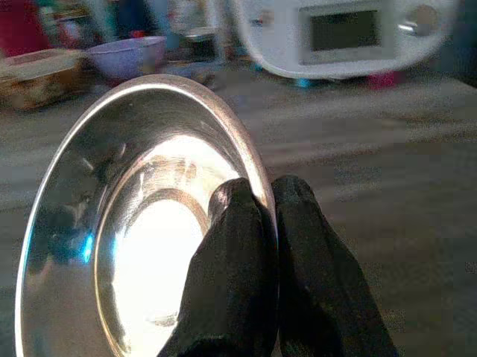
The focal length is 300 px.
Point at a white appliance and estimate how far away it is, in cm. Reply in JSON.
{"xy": [300, 39], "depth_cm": 36.0}
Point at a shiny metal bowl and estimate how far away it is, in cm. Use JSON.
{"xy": [120, 221], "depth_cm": 16.3}
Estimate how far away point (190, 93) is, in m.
0.107
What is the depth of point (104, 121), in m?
0.143
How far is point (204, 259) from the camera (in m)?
0.066
